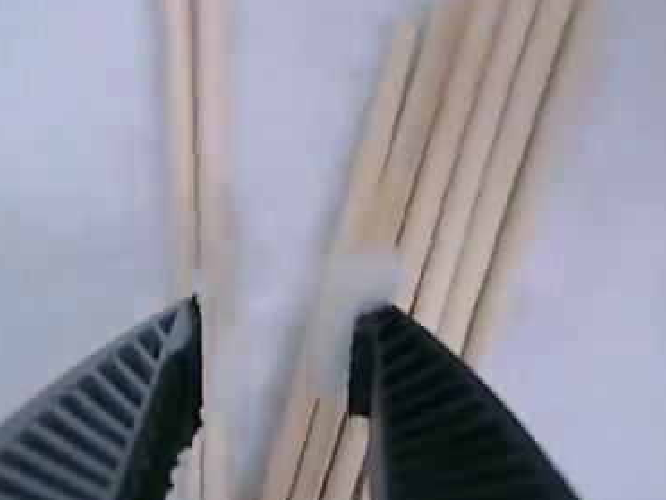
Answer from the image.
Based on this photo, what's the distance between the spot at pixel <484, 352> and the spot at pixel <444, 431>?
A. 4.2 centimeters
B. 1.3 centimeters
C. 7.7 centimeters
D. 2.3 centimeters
C
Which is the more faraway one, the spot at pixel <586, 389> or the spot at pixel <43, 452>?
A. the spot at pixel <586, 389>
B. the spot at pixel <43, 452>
A
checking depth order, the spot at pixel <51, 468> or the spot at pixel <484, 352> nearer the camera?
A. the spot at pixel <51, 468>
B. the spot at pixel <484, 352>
A
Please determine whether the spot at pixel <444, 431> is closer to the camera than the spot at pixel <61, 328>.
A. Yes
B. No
A
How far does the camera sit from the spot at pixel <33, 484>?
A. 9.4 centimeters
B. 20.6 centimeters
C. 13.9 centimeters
A
